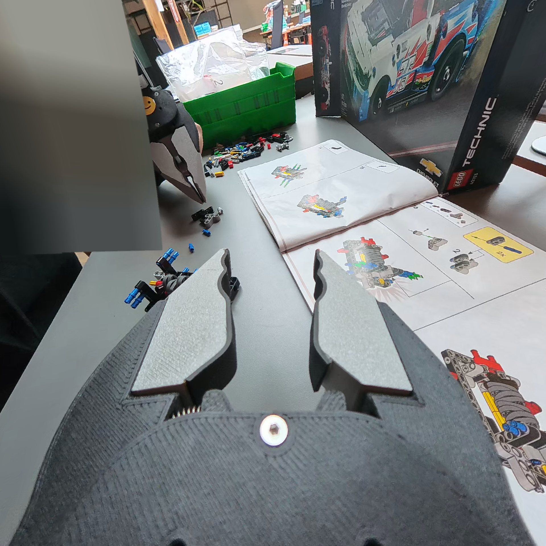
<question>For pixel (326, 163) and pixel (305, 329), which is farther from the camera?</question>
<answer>pixel (326, 163)</answer>
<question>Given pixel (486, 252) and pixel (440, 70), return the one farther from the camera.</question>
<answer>pixel (440, 70)</answer>
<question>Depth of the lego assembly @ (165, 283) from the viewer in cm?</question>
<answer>22.4 cm</answer>
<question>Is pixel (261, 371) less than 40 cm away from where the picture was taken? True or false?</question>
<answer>true</answer>
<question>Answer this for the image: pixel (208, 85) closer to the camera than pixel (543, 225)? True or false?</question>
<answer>false</answer>
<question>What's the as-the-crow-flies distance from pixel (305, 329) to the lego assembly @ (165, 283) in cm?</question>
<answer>14.1 cm</answer>
